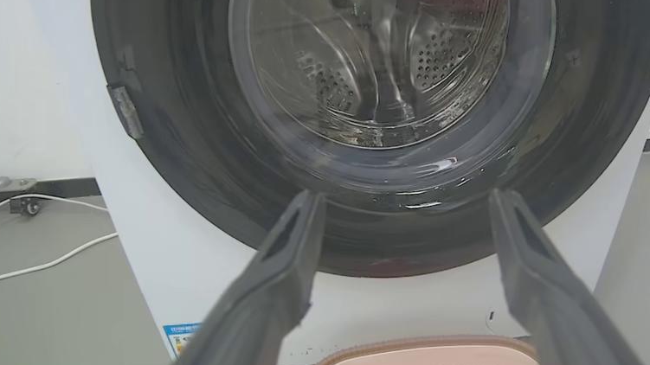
Range to the surface at (377, 176)? Reply in plain English. The camera is separated from the surface at (377, 176) by 0.489 meters.
whether the surface at (413, 38) is farther from the viewer than the surface at (618, 40)
True or false? True
I'd like the distance from the camera to the surface at (89, 124). Reply in plain English. The camera sees the surface at (89, 124) at a depth of 0.444 meters.
hey which is further back, the surface at (20, 27) or the surface at (74, 102)
Reply in plain English. As for the surface at (20, 27) and the surface at (74, 102), the farther away is the surface at (20, 27).
i need the depth for the surface at (188, 200)
Reply in plain English. The camera sees the surface at (188, 200) at a depth of 0.450 meters.
